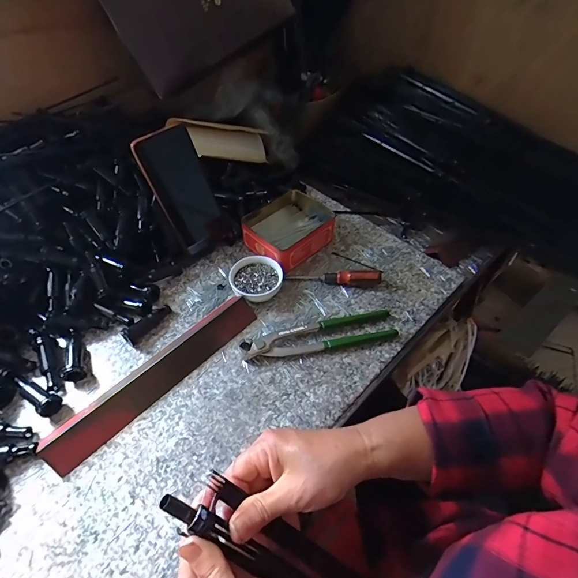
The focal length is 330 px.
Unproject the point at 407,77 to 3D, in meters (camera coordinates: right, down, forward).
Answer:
(0.238, -0.425, 0.666)

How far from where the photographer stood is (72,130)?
1.598ft

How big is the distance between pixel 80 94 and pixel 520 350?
1437 millimetres

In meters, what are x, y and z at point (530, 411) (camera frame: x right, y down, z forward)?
(0.212, 0.107, 0.290)

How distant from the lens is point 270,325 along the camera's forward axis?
44.0 centimetres

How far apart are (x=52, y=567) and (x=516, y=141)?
812 millimetres

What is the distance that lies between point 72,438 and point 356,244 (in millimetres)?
448

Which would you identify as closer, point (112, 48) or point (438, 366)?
point (112, 48)

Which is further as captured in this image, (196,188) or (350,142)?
(350,142)

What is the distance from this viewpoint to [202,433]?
0.354 meters

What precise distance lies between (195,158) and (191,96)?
172mm

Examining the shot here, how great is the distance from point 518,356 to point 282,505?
4.017 feet

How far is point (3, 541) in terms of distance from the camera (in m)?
0.294

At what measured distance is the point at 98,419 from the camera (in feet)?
1.149

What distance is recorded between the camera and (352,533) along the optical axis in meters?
0.480

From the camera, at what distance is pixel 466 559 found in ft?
0.741

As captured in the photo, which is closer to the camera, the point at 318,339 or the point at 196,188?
the point at 318,339

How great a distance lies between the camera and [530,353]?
1.209 meters

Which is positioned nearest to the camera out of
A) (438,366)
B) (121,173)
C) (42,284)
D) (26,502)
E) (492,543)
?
(492,543)

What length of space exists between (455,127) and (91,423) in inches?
27.57

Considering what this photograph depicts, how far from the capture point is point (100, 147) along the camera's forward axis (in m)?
0.488

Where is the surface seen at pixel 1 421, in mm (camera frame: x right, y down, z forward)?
(-313, 144, 362)

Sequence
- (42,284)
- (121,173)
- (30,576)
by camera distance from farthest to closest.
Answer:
(121,173) > (42,284) > (30,576)
